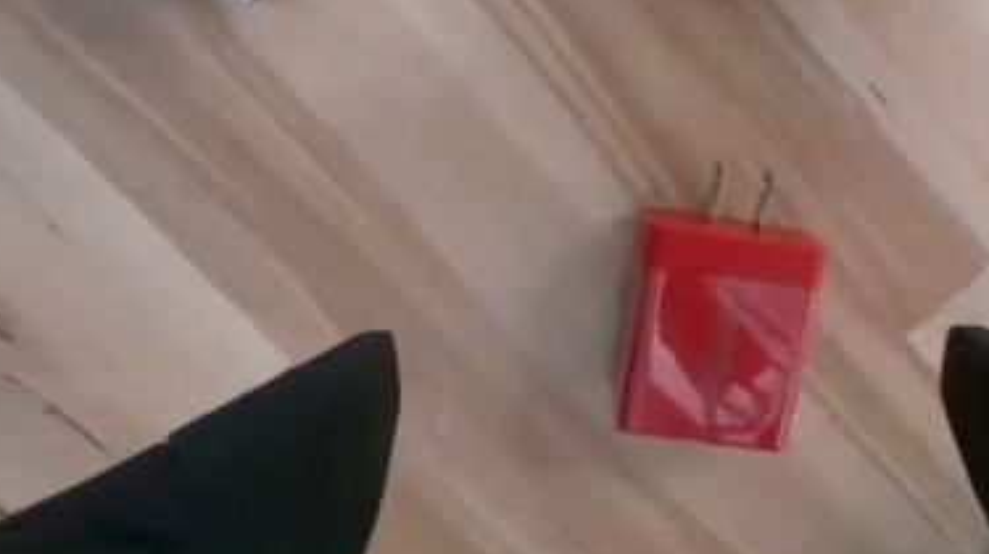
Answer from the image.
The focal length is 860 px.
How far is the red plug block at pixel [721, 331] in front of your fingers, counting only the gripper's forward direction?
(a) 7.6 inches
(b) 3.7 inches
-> b
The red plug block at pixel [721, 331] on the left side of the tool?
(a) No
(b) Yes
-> a
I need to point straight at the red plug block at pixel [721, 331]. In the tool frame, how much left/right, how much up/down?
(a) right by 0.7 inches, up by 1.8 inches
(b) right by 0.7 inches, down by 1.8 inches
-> b
